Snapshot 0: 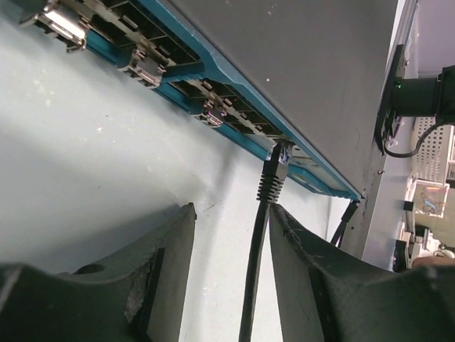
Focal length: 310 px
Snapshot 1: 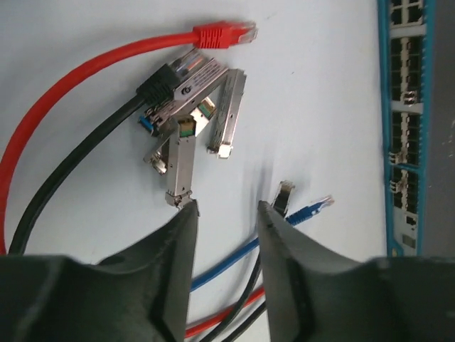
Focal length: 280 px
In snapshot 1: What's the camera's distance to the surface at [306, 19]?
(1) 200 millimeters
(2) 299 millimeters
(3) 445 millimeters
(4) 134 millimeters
(1)
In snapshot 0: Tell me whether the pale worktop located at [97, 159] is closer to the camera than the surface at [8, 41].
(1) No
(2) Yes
(1)
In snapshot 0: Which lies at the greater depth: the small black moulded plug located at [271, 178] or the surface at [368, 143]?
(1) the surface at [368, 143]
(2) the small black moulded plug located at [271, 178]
(1)
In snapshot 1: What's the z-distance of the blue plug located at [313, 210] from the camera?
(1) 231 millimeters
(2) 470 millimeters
(1)
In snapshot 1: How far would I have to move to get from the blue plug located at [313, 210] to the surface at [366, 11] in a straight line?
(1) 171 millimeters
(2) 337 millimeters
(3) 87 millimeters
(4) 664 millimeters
(1)
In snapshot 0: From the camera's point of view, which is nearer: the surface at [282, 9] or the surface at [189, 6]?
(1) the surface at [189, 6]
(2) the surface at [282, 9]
(1)
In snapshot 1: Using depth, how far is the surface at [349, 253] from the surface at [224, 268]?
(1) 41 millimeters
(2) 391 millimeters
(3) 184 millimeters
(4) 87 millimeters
(3)
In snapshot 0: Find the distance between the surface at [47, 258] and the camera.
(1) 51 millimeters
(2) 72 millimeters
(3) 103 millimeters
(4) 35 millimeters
(3)
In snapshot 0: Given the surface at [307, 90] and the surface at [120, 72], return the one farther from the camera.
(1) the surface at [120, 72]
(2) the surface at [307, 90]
(2)
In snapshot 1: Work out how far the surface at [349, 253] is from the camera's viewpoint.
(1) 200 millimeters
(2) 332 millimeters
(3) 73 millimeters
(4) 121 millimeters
(2)
